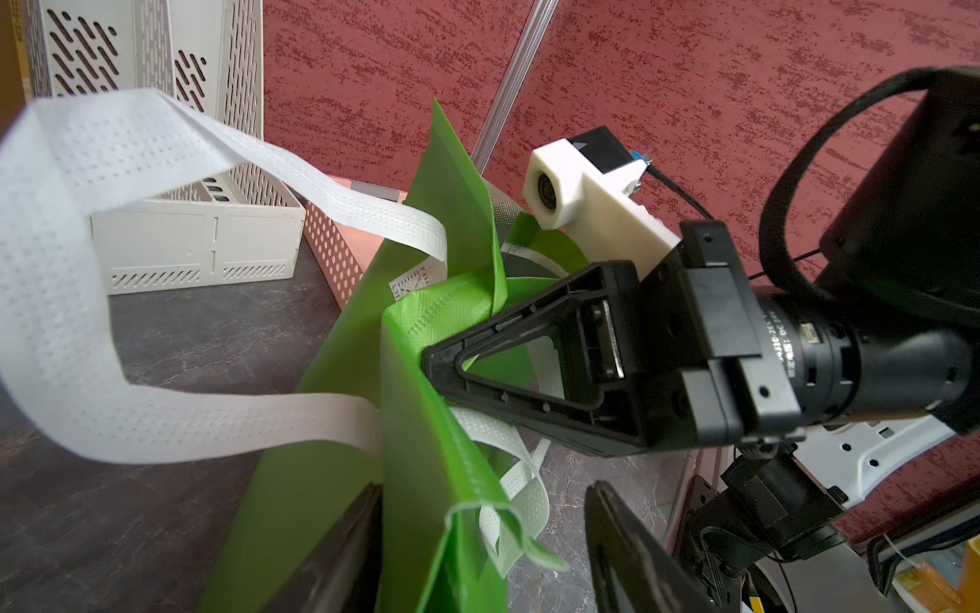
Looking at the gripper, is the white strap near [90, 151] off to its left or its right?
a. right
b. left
b
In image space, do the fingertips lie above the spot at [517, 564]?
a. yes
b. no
a
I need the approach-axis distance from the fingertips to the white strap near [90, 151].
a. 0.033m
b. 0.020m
a
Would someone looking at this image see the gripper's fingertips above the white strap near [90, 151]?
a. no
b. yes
a
